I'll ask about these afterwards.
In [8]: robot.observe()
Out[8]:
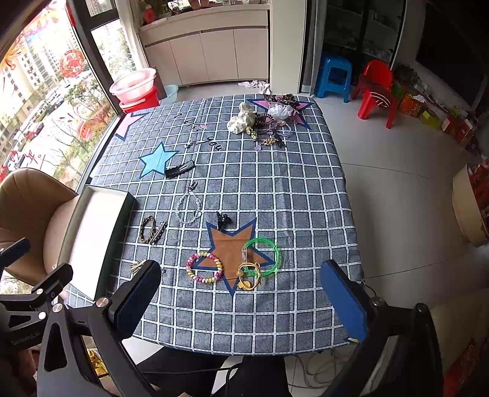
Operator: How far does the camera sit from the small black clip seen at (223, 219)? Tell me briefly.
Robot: That's 39.1 centimetres.
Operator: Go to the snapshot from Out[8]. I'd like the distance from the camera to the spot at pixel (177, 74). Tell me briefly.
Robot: Roughly 145.5 centimetres from the viewpoint.
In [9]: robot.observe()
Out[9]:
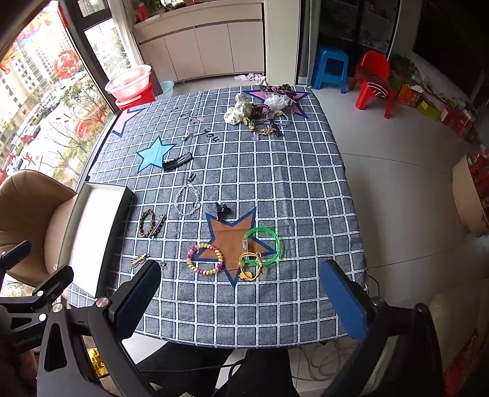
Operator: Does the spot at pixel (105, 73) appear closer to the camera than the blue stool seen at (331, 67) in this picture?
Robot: yes
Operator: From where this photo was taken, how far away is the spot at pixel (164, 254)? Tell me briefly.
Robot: It's roughly 37.2 centimetres from the lens.
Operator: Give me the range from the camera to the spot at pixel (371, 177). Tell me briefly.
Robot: About 101.9 centimetres.
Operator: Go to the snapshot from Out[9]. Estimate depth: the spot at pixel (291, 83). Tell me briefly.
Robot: About 143.5 centimetres.
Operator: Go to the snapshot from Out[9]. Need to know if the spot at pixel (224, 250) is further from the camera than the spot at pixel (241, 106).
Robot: no
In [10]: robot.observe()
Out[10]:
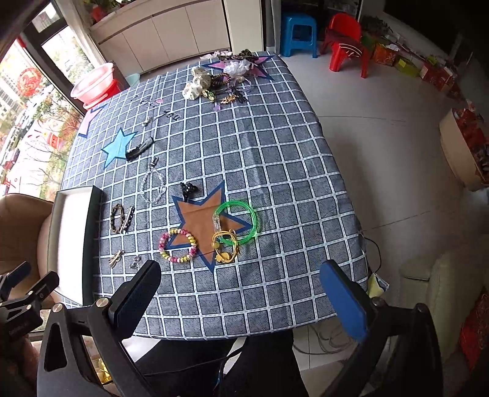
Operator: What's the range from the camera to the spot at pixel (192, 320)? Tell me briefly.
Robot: 28.7 centimetres or so.
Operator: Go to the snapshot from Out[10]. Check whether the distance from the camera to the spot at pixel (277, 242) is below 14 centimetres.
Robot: no
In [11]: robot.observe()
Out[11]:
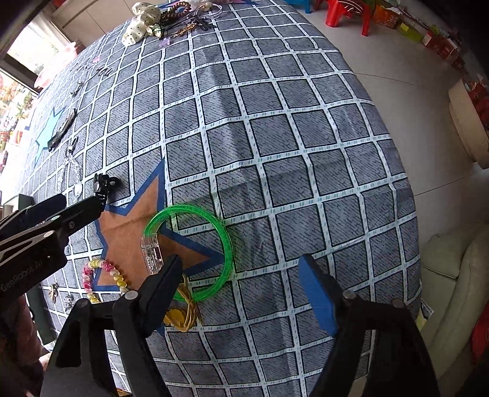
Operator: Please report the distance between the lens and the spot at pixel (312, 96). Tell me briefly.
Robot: The camera is 15.3 centimetres from the spot at pixel (312, 96).
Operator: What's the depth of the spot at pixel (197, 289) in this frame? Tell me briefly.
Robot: 14.3 centimetres, roughly.
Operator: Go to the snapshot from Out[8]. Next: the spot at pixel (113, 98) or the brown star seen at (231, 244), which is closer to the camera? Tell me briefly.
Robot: That's the brown star seen at (231, 244).
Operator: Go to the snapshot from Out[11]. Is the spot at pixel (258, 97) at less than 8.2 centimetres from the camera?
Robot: no
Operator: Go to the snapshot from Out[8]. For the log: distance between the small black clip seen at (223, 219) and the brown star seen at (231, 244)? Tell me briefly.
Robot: Roughly 5.5 centimetres in a straight line.
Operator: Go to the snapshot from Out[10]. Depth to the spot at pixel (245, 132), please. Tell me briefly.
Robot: The camera is 37.8 centimetres from the spot at pixel (245, 132).
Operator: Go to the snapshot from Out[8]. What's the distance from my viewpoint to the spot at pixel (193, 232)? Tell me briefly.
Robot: About 39.6 centimetres.
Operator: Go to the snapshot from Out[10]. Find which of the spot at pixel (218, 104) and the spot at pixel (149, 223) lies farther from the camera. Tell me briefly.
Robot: I'd go with the spot at pixel (218, 104).
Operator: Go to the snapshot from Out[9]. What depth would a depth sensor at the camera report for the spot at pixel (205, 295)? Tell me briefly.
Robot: Roughly 33.2 centimetres.
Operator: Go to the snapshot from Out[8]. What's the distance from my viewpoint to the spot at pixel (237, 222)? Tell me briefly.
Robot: 40.1 centimetres.
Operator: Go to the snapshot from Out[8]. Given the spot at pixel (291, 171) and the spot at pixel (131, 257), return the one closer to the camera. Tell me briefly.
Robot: Looks like the spot at pixel (131, 257).
